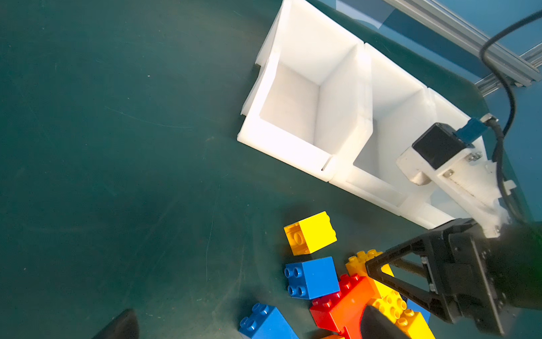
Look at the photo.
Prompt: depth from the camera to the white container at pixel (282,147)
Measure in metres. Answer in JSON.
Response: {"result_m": 0.253}

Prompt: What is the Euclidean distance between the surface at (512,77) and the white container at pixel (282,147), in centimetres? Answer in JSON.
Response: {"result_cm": 73.6}

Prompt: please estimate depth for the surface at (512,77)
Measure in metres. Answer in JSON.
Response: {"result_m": 0.636}

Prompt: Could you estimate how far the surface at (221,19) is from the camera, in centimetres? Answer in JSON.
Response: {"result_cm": 31.2}

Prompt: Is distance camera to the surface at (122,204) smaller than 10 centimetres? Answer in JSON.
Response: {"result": false}

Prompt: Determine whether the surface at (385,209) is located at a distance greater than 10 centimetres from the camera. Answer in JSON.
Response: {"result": true}

